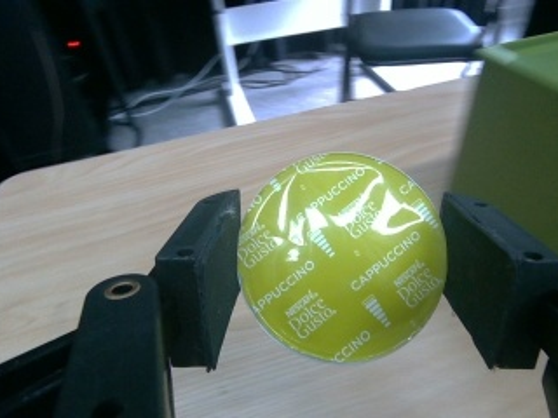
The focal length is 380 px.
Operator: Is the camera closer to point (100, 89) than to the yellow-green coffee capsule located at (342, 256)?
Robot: No.
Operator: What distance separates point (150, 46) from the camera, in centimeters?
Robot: 173.9 cm.
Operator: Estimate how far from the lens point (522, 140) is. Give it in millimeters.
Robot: 200 mm.
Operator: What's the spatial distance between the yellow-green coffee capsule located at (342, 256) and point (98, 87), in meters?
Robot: 1.872 m.
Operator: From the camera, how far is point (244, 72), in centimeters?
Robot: 193.2 cm.
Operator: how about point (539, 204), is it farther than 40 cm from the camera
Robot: No.
